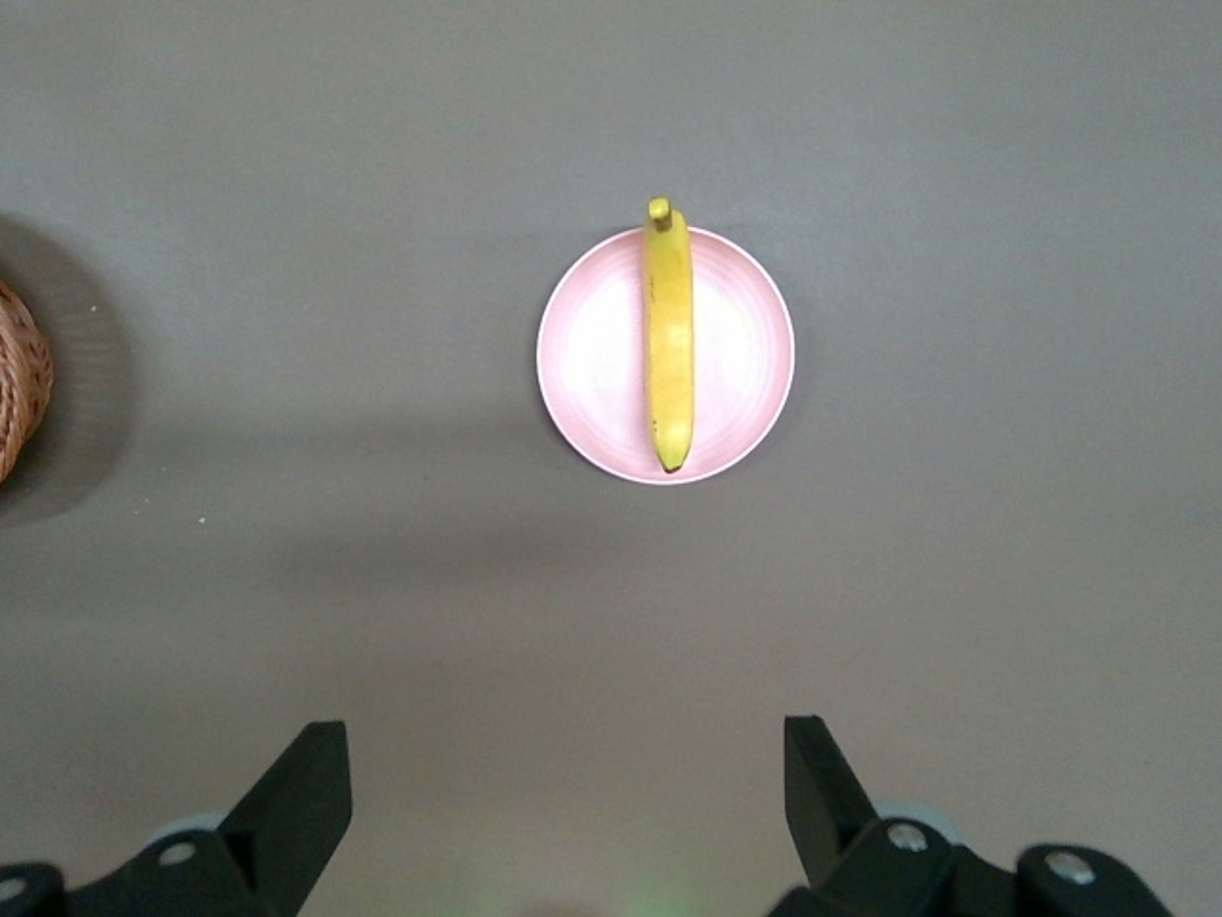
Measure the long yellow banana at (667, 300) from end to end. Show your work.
Real span: about 19.1 cm
Opposite edges: (665, 199), (673, 470)
Apparent span = sqrt((673 - 665)^2 + (470 - 199)^2) = 271 px
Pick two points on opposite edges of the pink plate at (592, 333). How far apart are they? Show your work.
Real span: about 19.6 cm
Opposite edges: (537, 360), (793, 352)
Apparent span = sqrt((793 - 537)^2 + (360 - 352)^2) = 256 px
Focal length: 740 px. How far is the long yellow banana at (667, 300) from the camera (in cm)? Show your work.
Depth = focal length * real span / apparent span = 740 * 19.1 / 271 = 52.2 cm
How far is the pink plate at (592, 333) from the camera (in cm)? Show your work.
Depth = focal length * real span / apparent span = 740 * 19.6 / 256 = 56.7 cm
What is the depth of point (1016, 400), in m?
0.59
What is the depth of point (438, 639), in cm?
62.3
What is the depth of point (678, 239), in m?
0.50
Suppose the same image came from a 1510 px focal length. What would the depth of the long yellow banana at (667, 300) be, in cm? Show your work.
Depth = focal length * real span / apparent span = 1510 * 19.1 / 271 = 106.4 cm
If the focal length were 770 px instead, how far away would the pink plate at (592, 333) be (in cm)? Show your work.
Depth = focal length * real span / apparent span = 770 * 19.6 / 256 = 59.0 cm
